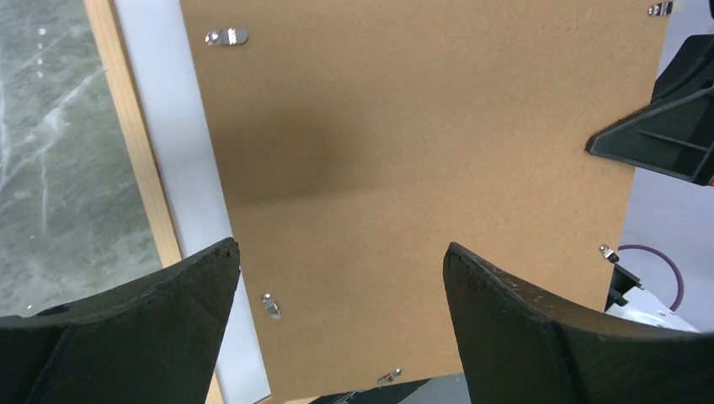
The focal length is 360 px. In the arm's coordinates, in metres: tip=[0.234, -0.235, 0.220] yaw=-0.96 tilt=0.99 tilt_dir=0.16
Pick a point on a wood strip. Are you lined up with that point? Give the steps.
Wood strip: pixel (122, 90)
Going straight down, the gripper lands at: (250, 223)
Gap right in the image ≈ -0.072 m
Gap up in the image ≈ 0.097 m
Image right, in the arm's axes = (cos(yaw), sin(yaw)) = (cos(-0.96), sin(-0.96)) = (0.574, -0.819)
Image up, in the arm's axes = (-sin(yaw), cos(yaw)) = (0.819, 0.574)
Move = gap right × image right + gap up × image up = -0.072 × (0.574, -0.819) + 0.097 × (0.819, 0.574) = (0.038, 0.115) m
Goal = tip + move = (0.234, -0.235) + (0.038, 0.115) = (0.272, -0.120) m
Length of the move = √(0.038² + 0.115²) = 0.121 m
Lined up (within 0.02 m)? 0.121 ≥ 0.02, so no
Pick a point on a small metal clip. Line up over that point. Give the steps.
Small metal clip: pixel (229, 37)
Going straight down, the gripper lands at: (250, 223)
Gap right in the image ≈ -0.023 m
Gap up in the image ≈ 0.109 m
Image right, in the arm's axes = (cos(yaw), sin(yaw)) = (cos(-0.96), sin(-0.96)) = (0.574, -0.819)
Image up, in the arm's axes = (-sin(yaw), cos(yaw)) = (0.819, 0.574)
Move = gap right × image right + gap up × image up = -0.023 × (0.574, -0.819) + 0.109 × (0.819, 0.574) = (0.076, 0.081) m
Goal = tip + move = (0.234, -0.235) + (0.076, 0.081) = (0.310, -0.154) m
Length of the move = √(0.076² + 0.081²) = 0.111 m
Already lined up (within 0.02 m)? 0.111 ≥ 0.02, so no
